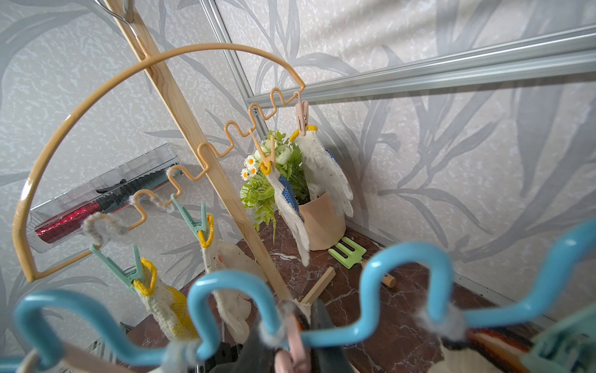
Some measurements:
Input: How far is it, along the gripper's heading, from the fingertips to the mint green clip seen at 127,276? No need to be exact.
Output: 12 cm
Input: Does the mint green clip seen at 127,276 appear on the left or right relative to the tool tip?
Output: left
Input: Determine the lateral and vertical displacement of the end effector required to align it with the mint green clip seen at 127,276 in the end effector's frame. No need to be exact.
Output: left 20 cm, down 11 cm
